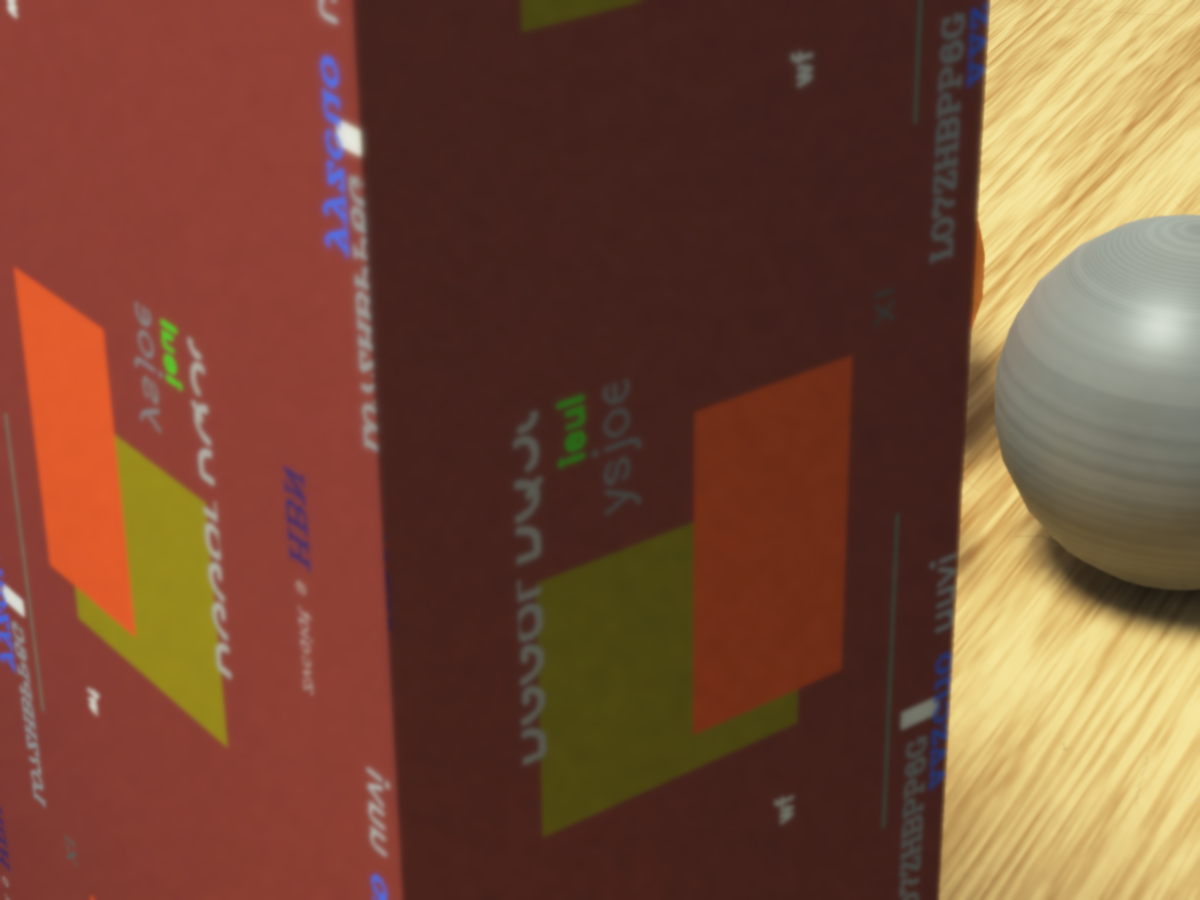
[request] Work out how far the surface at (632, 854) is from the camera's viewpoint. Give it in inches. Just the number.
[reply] 9.7
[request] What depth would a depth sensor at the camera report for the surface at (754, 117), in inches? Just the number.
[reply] 8.8
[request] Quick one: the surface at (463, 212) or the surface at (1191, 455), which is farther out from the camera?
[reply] surface at (1191, 455)
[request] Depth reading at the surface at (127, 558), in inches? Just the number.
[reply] 10.2
